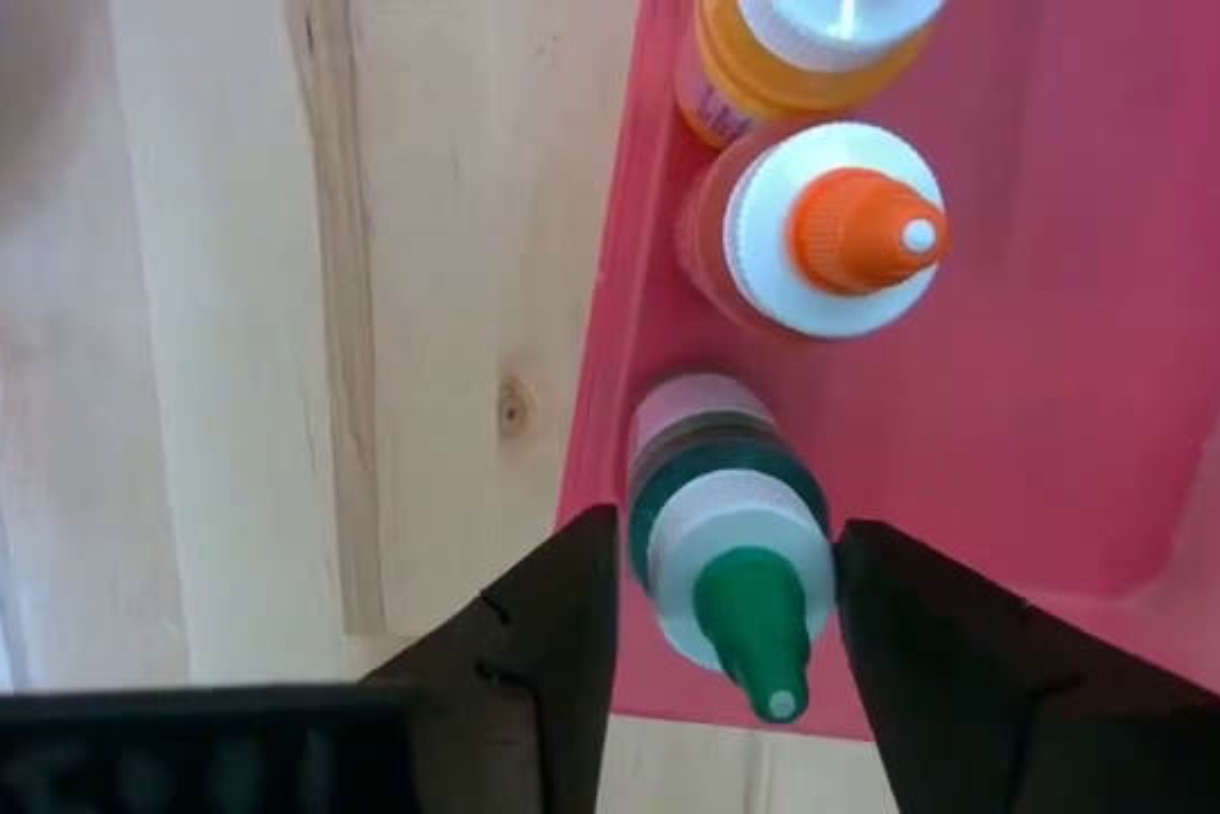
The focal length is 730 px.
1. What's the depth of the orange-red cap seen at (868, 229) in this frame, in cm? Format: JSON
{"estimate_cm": 7.6}
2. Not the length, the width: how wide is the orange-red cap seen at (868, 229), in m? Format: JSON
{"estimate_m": 0.013}
